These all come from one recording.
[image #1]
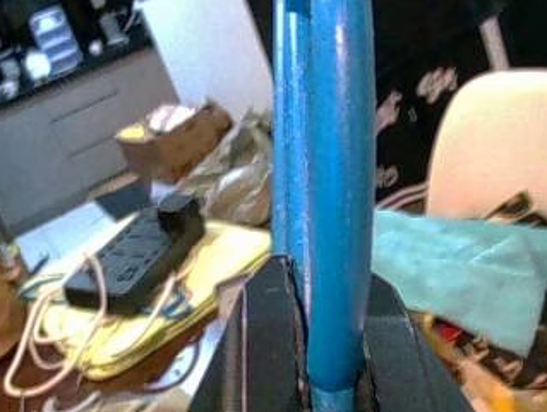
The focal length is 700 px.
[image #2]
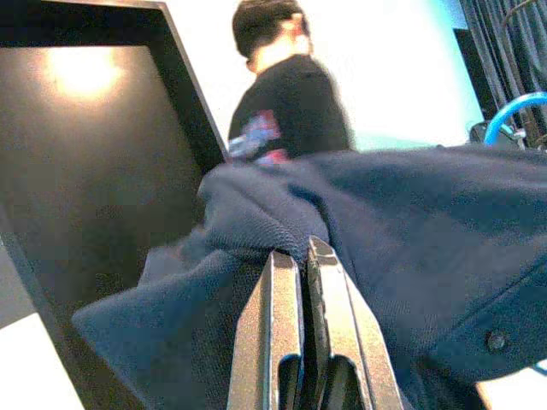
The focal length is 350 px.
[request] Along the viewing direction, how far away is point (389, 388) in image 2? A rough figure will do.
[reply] approximately 0.06 meters
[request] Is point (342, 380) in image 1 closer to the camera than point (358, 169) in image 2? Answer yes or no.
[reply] yes
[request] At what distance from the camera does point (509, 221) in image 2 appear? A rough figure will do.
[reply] approximately 0.11 meters
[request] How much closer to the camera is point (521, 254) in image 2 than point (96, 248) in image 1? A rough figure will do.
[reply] 0.97 meters
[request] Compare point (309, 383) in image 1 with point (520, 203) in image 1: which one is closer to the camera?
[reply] point (309, 383) in image 1
